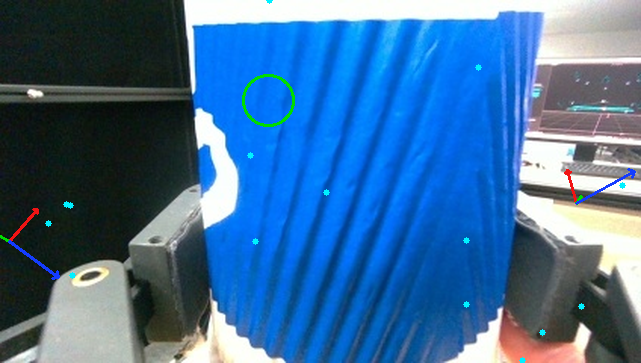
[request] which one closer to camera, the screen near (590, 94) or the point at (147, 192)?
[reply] The point at (147, 192) is closer to the camera.
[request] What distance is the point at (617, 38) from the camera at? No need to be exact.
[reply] 2.0 m or so.
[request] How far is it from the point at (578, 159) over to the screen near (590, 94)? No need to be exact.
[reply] They're about 0.3 m apart.
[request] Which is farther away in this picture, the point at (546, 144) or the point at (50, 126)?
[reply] Farther: the point at (546, 144)
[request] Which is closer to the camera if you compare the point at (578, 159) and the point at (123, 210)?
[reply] I'd say the point at (123, 210).
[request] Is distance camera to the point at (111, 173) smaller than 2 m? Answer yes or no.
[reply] yes
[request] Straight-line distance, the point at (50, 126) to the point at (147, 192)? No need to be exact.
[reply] About 0.3 m, straight-line.
